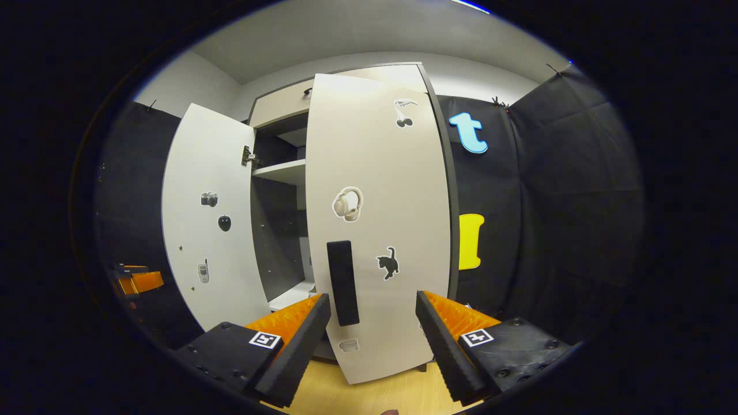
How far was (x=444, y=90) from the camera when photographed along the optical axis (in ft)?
2.819

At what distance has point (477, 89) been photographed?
2.712 feet

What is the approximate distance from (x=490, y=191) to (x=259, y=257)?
3.436ft

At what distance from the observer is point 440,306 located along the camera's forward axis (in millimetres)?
110

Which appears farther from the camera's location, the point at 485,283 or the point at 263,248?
the point at 485,283

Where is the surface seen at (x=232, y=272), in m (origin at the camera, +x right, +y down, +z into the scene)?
(-0.326, 0.163, 0.325)

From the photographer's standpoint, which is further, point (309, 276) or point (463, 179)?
point (463, 179)

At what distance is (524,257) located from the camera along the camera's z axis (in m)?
0.732

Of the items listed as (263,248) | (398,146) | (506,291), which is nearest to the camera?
(398,146)

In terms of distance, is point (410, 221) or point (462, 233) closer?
point (410, 221)

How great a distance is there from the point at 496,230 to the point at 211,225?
114.0 centimetres

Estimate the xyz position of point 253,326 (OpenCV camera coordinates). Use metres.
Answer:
(-0.071, 0.079, 0.075)

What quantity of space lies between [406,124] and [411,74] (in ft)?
0.735

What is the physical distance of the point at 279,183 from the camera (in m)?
0.580

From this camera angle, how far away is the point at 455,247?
347 millimetres

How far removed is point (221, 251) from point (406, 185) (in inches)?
16.83

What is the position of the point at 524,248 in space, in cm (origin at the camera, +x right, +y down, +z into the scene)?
(85.9, 23.0, 74.0)

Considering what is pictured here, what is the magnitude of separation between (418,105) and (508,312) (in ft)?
4.264

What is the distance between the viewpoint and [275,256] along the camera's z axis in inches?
20.94

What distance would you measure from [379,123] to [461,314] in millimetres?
348

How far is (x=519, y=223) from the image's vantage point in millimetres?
789

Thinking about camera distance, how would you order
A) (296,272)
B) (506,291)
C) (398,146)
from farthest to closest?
(506,291)
(296,272)
(398,146)

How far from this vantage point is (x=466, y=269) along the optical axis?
0.830 meters
